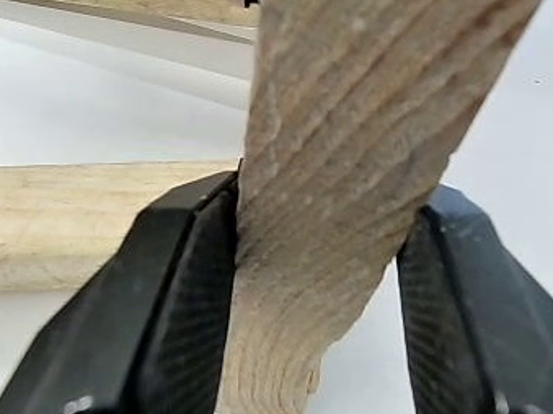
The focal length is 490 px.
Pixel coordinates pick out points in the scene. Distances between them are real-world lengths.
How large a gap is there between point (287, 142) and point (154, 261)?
23mm

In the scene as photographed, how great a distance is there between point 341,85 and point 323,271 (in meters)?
0.038

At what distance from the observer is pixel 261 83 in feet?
0.207

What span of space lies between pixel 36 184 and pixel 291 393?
0.354 ft

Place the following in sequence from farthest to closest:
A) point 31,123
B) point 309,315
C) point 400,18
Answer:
point 31,123
point 309,315
point 400,18

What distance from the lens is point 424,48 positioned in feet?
0.179

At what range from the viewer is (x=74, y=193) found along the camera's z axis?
17.2 cm

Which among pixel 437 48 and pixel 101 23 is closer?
pixel 437 48

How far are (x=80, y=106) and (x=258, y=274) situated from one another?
18.3cm

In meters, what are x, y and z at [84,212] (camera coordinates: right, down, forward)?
(-0.061, 0.001, 0.166)

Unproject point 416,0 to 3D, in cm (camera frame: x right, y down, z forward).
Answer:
(1.5, -2.3, 5.1)

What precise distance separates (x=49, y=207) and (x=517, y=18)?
0.154 metres

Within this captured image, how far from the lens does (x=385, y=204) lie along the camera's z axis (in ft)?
0.236

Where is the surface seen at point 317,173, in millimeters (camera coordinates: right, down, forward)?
(6, -5, 70)

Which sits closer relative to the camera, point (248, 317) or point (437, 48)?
point (437, 48)

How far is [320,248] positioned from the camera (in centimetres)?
8.2

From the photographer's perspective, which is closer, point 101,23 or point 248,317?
point 248,317

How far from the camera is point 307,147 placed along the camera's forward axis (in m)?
0.067

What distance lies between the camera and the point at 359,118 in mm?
62

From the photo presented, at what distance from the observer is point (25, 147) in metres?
0.221

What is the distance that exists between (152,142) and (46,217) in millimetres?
71

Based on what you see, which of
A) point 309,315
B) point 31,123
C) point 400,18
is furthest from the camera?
point 31,123

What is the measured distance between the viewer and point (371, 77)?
2.29 inches
